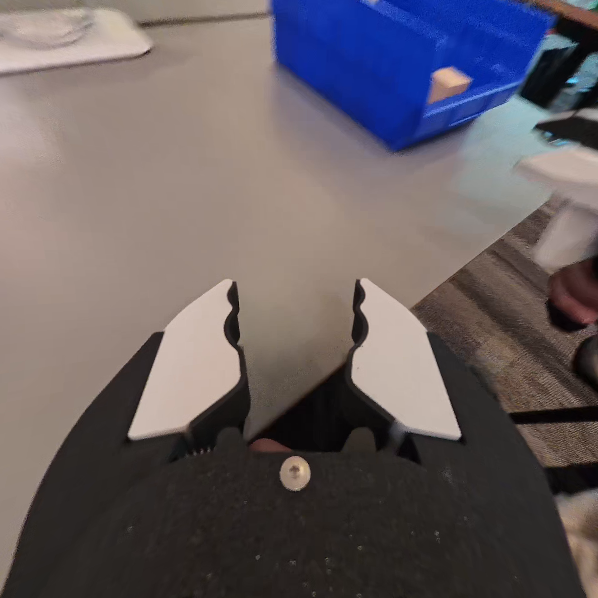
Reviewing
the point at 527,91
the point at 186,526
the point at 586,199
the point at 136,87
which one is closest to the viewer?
the point at 186,526

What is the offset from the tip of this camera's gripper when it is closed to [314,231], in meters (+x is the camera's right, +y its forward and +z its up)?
(0.015, 0.085, 0.052)

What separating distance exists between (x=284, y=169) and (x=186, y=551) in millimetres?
287

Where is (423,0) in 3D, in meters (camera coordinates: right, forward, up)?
(0.178, 0.358, 0.427)

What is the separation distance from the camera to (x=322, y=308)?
0.192m

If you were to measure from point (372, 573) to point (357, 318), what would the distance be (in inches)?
2.80

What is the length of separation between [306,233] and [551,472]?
0.392 metres

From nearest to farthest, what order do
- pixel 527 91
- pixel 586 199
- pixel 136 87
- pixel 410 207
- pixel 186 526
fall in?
pixel 186 526
pixel 586 199
pixel 410 207
pixel 136 87
pixel 527 91

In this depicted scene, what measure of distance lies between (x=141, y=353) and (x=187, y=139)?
0.914 feet

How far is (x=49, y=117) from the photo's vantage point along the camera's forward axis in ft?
0.865

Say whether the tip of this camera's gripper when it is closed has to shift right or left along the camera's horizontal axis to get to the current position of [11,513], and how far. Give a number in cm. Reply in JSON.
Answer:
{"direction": "left", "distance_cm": 13.6}

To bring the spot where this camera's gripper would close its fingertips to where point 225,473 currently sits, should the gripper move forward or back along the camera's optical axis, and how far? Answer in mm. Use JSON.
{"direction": "back", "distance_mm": 94}

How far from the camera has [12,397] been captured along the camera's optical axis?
5.60 inches

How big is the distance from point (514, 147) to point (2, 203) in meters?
0.565

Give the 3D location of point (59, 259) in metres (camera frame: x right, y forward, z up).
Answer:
(-0.178, 0.186, 0.029)

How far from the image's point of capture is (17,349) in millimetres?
154

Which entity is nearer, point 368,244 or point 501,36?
point 368,244

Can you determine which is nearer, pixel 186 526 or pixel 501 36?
pixel 186 526

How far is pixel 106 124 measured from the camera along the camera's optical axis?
0.269 meters

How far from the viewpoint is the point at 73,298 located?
17.4 centimetres

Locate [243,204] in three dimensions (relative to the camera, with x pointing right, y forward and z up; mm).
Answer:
(-52, 235, 89)

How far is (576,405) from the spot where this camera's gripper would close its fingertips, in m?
1.377

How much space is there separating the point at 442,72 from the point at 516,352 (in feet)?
3.636

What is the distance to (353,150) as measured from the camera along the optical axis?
0.969 ft

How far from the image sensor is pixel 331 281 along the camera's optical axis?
20.5cm

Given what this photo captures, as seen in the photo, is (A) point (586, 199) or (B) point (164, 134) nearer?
(A) point (586, 199)

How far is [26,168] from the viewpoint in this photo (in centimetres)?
22.6
